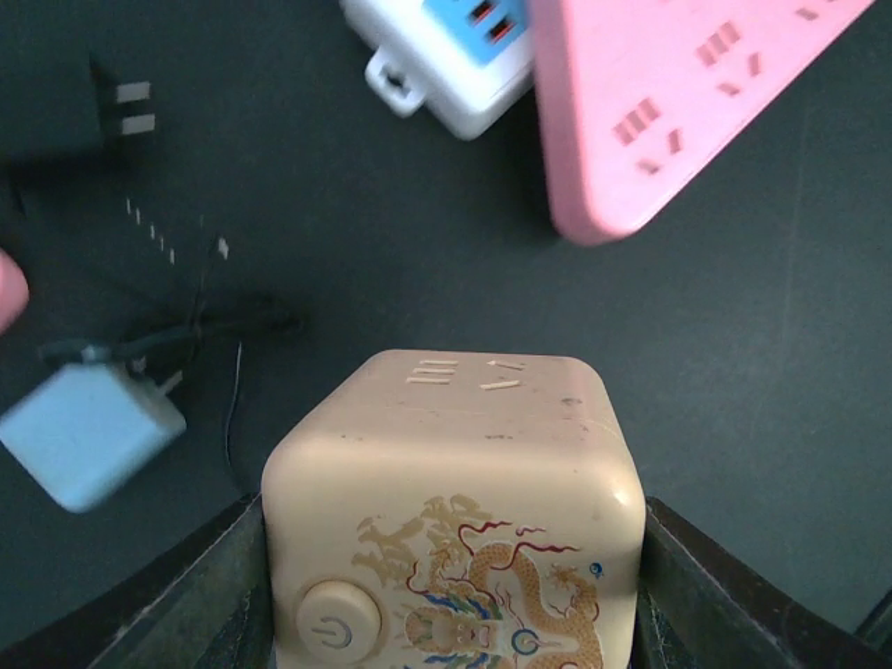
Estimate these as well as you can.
If you convert top-origin pixel y to y-up coordinates using y' = height - y, which has the smaller y', the pink square adapter @ <648, 84> or the cream cube adapter @ <453, 505>?
a. the pink square adapter
b. the cream cube adapter
Answer:
b
If a tape measure were stretched from the plug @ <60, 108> to the cream cube adapter @ <453, 505>, which way would it unroll in the image, left or right?
a. right
b. left
Answer:
a
To bring the pink square adapter @ <648, 84> toward the plug, should the gripper drag it leftward in the image?
a. yes
b. no
Answer:
a
Rotate this image 180 degrees: would the cream cube adapter @ <453, 505> then appear higher than the pink square adapter @ <648, 84>?
a. yes
b. no
Answer:
a
Under the rule 'ignore the cream cube adapter @ <453, 505> unless it is the farther of it and the plug from the lens', is the cream cube adapter @ <453, 505> ignored?
a. no
b. yes
Answer:
b
